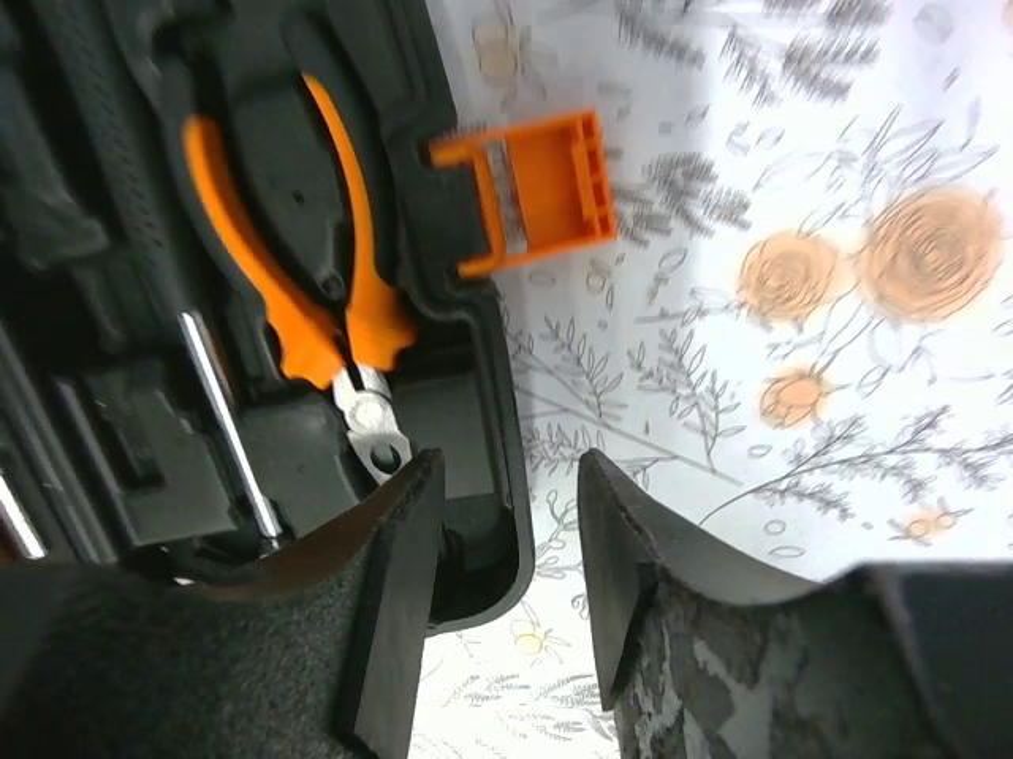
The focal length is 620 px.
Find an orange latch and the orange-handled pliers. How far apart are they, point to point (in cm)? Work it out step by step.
Orange latch: pixel (557, 173), depth ≈ 17.5 cm
Orange-handled pliers: pixel (377, 328), depth ≈ 17.2 cm
Gap across the image ≈ 6.7 cm
Depth gap = 17.5 - 17.2 = 0.3 cm
Total distance = sqrt(gap across the image^2 + depth gap^2) = sqrt(6.7^2 + 0.3^2) = 6.7 cm
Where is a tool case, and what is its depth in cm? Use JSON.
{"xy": [121, 470], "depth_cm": 19.6}
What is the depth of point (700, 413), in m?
0.201
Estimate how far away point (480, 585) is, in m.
0.205
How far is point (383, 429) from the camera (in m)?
0.187
